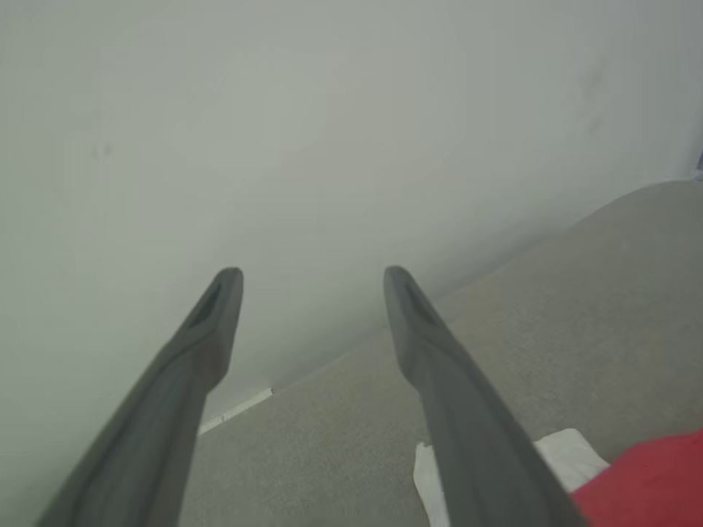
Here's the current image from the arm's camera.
Camera distance of the wall at [151, 110]? I need it in metres. Leave out the unit.
=> 0.333
The spot at pixel [646, 87] or the spot at pixel [342, 184]: which one is nearer the camera?
=> spot at pixel [342, 184]
dist the wall at [151, 110] to the spot at pixel [182, 378]? I need it in metres. Leave out the unit.
=> 0.358
So how far away from us is the spot at pixel [280, 37] in this picture? I need it in metres. Leave out the unit.
=> 0.350
Give the 3D distance separating the spot at pixel [280, 37] and the spot at pixel [646, 87]. I need it in metres. Leave out the unit.
=> 0.609
Which lies at a shorter distance from the camera: the spot at pixel [182, 378] or the spot at pixel [682, 255]?
=> spot at pixel [182, 378]
Checking: how far is the spot at pixel [115, 121] from my camera right now? I need it in metres. Leave out the unit.
=> 0.325
From where this photo was taken, how far away is the spot at pixel [343, 299]? I need it in metres. Leave out the unit.
=> 0.553
